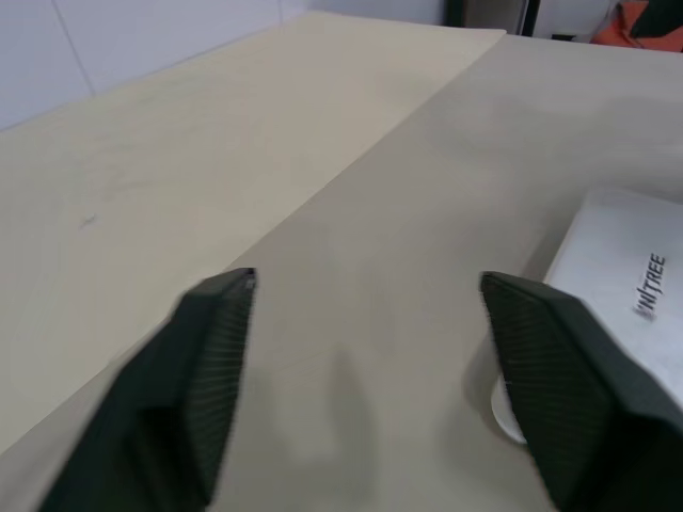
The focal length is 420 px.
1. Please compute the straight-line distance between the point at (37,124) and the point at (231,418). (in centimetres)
approximately 49.6 cm
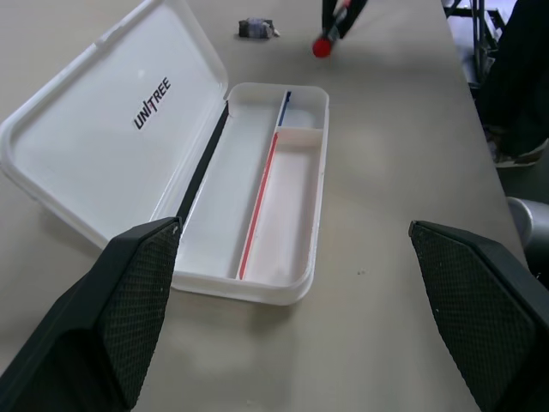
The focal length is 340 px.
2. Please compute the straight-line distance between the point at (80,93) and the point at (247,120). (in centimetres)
approximately 14.6 cm
